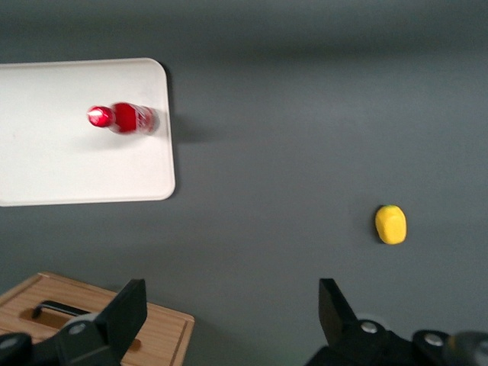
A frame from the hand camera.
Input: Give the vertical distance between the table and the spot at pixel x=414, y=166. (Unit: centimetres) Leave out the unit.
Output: 0.0
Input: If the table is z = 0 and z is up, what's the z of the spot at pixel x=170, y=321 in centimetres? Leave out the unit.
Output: 3.8
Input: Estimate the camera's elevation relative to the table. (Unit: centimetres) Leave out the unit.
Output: 57.6
